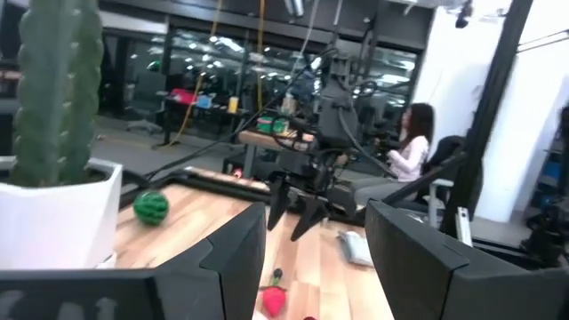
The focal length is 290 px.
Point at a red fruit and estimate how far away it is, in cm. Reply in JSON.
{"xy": [273, 293], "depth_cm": 37.7}
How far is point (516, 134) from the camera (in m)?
3.497
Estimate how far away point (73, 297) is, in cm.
3.6
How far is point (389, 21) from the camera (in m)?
4.421
